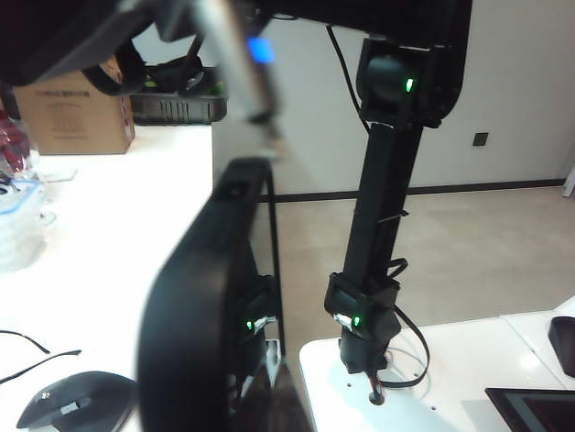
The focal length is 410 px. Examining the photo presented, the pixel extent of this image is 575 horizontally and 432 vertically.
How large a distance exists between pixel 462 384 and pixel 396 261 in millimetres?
217

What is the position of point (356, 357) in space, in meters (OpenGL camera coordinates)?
(0.083, -0.169, -0.497)

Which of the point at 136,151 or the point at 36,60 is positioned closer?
the point at 36,60

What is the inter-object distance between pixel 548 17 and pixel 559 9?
67 mm

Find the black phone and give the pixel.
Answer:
(201,305)

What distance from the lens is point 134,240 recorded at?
819mm

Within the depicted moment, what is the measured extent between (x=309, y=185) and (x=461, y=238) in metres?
0.925

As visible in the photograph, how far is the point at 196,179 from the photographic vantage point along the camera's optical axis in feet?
3.533

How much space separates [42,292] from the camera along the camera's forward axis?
2.233 feet

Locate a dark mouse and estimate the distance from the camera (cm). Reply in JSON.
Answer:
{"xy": [74, 406], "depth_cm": 45.7}

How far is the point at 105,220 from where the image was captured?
0.885 m

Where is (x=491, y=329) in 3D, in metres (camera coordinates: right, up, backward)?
(0.308, -0.172, -0.627)

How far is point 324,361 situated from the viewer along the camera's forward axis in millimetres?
569

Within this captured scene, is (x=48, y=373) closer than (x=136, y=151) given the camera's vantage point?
Yes

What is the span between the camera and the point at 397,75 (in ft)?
1.153

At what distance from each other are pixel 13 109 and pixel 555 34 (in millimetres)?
2522

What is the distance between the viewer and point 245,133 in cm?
235.1

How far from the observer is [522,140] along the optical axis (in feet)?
8.335

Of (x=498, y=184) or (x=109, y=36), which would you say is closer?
(x=109, y=36)

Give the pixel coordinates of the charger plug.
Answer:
(263,118)
